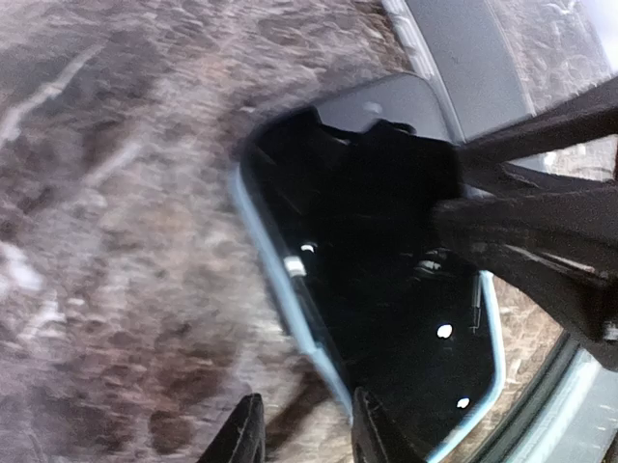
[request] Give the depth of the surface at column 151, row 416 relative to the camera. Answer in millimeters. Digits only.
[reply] 83
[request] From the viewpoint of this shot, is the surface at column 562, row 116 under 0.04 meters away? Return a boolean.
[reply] False
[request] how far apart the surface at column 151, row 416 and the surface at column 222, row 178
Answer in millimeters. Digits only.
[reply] 75
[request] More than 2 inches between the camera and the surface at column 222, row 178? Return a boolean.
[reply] True
